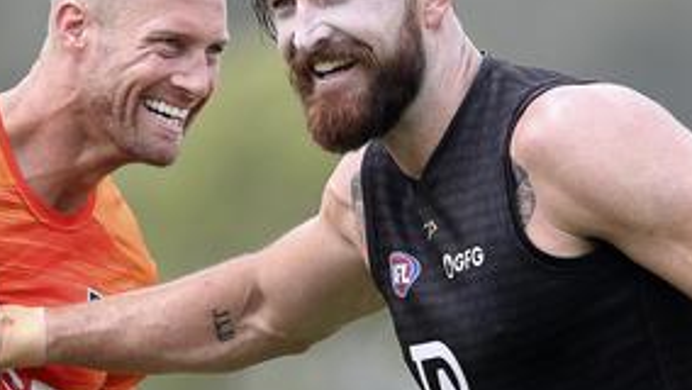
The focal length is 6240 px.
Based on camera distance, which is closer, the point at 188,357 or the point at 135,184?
the point at 188,357

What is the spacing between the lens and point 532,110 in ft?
42.0

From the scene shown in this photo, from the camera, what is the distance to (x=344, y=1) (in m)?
13.3

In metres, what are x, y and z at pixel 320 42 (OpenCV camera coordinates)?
(-0.05, -0.32, 13.20)

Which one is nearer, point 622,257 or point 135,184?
point 622,257

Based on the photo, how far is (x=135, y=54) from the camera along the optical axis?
14.7 meters

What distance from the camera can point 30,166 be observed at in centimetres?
1456

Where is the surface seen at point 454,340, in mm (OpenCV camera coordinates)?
(225, 301, 12952)

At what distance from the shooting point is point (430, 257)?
13.1 metres

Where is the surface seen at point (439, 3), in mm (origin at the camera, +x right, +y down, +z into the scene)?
(202, -412, 13449)

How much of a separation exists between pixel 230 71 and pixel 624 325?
1865 inches

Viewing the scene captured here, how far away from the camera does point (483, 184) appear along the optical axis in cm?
1292

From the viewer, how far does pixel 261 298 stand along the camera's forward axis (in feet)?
48.6

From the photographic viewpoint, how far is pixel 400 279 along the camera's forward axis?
43.6 ft

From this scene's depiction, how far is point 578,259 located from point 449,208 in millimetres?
542

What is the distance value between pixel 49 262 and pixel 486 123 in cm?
190

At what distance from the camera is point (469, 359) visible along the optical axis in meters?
12.9

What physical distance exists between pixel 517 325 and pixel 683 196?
637mm

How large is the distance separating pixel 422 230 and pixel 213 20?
1802mm

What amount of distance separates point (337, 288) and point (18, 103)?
2.89ft

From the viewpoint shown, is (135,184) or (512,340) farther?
(135,184)
